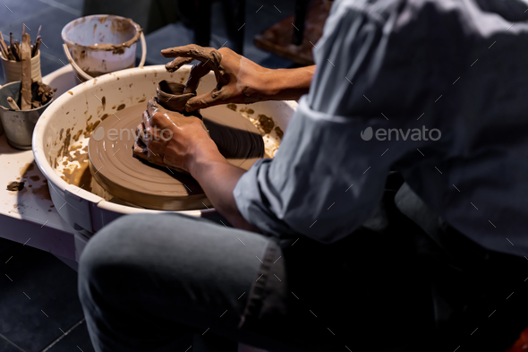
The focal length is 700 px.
Edge to edge, the white bucket with muddy water spans 0.17 metres.
Comparing the potter's wheel and the white bucket with muddy water, the smaller distance from the camera belongs to the potter's wheel.
In the real world, the longest dimension of the potter's wheel is about 0.29 metres.
In the real scene, the white bucket with muddy water @ column 102, row 45 and the potter's wheel @ column 158, row 178 are separated by 0.41 metres, point to point.
